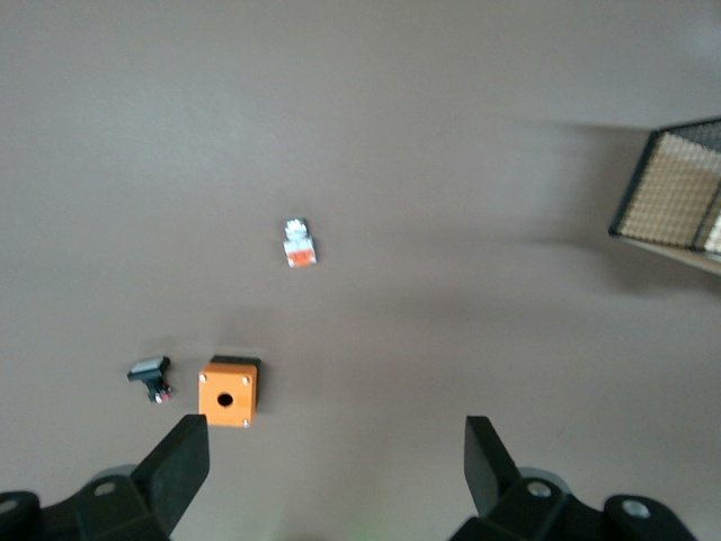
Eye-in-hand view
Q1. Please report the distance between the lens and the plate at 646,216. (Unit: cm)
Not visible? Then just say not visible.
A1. not visible

Q2. At which pixel can you see any box, and how far away, in cm? Not visible? Then just say not visible.
A2. 228,390, 59.3 centimeters

